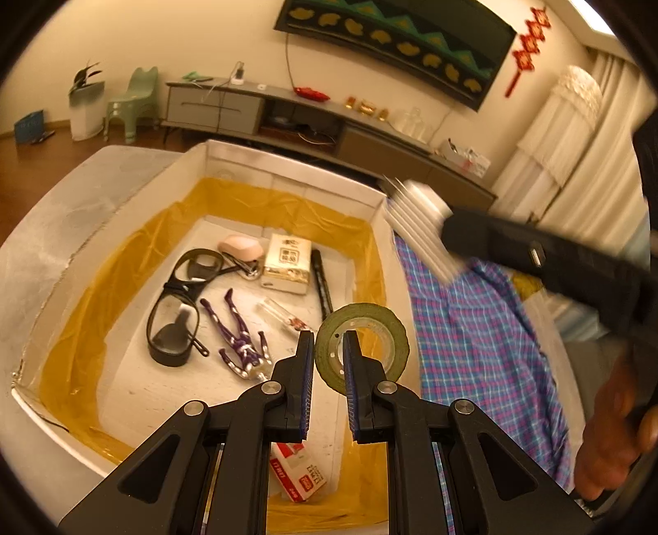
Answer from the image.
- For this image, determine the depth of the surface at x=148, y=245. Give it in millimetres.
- Roughly 196 millimetres from the viewpoint.
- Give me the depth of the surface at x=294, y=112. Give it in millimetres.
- Estimated at 1405 millimetres.
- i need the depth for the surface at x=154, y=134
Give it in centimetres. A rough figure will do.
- I'd say 133 centimetres.
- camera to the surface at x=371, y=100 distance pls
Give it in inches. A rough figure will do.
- Close to 55 inches.
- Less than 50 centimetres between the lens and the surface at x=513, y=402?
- Yes
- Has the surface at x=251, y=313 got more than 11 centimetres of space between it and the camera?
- Yes
